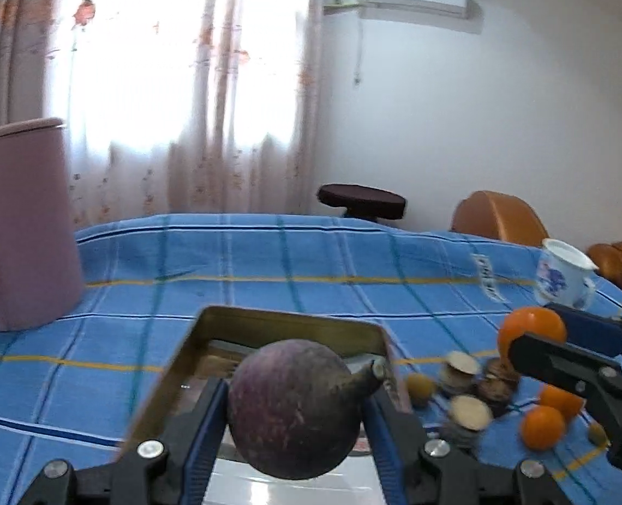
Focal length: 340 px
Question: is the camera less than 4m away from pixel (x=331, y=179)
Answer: Yes

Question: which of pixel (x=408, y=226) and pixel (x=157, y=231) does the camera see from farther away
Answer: Pixel (x=408, y=226)

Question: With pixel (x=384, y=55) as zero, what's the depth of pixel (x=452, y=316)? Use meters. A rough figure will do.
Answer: -1.9m

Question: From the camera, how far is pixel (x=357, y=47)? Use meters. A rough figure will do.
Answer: 2.3m

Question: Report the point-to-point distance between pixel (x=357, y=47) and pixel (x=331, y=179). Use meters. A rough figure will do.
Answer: 1.2m

